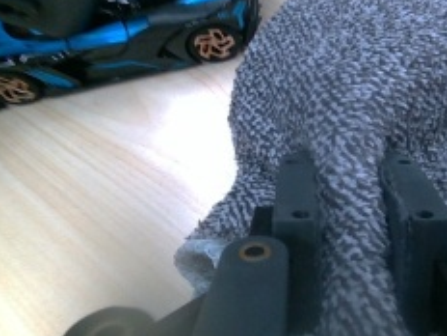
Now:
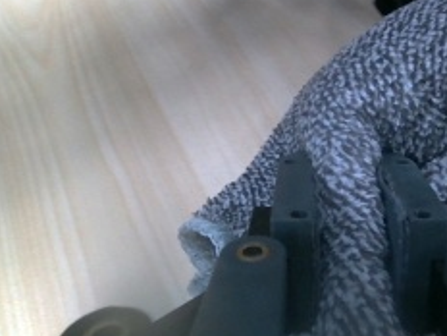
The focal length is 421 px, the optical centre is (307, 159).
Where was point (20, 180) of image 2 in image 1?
out of view
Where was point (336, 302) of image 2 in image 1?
moved
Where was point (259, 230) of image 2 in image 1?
on the gripper
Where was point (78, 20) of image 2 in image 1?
out of view
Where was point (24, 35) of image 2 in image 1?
out of view
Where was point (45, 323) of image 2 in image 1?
out of view
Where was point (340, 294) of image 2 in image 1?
moved
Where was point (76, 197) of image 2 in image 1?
out of view
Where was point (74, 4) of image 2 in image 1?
out of view
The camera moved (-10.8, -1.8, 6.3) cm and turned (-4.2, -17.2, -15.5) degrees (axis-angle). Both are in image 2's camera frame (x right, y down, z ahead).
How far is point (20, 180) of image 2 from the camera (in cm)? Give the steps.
Same point in image 1: out of view, so can't triangulate
Depth by eye ~ 16.6 cm
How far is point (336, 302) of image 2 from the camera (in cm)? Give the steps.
Same point in image 1: it moved, so can't triangulate
Depth by eye ~ 7.6 cm
